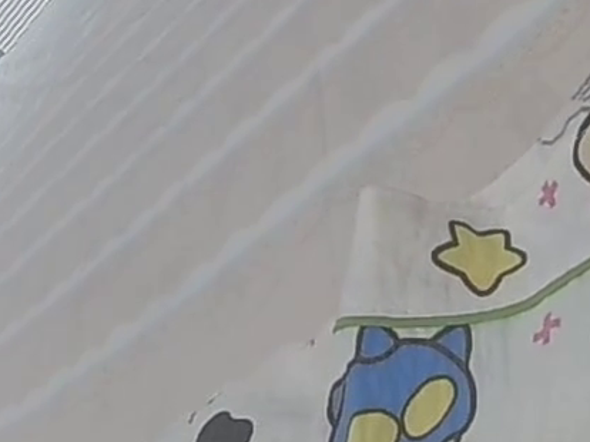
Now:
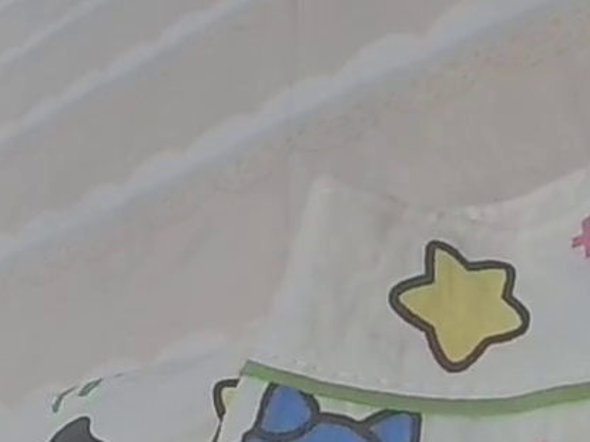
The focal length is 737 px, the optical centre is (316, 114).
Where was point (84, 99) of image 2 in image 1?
[173, 204]
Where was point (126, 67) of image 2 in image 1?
[201, 173]
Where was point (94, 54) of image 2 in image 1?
[175, 169]
